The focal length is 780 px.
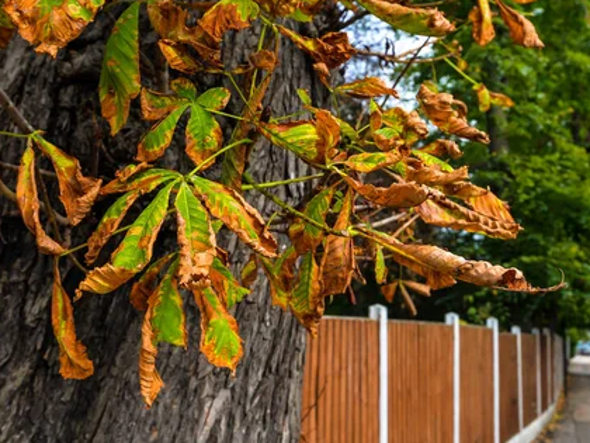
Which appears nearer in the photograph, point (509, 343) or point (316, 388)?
point (316, 388)

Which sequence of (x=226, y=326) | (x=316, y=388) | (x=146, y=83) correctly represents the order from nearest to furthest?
(x=226, y=326) < (x=146, y=83) < (x=316, y=388)

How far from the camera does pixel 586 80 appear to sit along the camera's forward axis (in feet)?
48.1

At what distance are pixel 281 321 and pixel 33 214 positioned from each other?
1.00 metres

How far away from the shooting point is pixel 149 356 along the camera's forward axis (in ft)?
4.01

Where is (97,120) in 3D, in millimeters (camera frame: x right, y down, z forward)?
(-503, -258, 2033)

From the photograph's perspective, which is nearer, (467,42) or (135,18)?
(135,18)

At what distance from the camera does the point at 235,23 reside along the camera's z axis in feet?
4.41

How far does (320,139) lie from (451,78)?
11455 mm

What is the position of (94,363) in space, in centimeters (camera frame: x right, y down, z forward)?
(-50, 35, 196)

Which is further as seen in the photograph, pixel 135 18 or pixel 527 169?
pixel 527 169

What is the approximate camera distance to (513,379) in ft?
40.9

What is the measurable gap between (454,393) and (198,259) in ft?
25.7

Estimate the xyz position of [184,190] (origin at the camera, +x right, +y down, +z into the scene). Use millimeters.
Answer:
(-162, -45, 1162)

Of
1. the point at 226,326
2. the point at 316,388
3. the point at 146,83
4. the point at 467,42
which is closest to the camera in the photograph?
the point at 226,326

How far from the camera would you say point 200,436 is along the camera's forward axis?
1.95 metres

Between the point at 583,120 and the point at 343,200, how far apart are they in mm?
18240

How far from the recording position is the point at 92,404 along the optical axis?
1955 millimetres

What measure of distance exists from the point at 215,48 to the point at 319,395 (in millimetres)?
3595

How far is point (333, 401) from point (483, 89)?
3272 mm

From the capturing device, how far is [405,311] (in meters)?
15.0

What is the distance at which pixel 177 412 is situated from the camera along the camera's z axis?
1930 mm

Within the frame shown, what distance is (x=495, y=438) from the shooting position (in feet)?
34.5
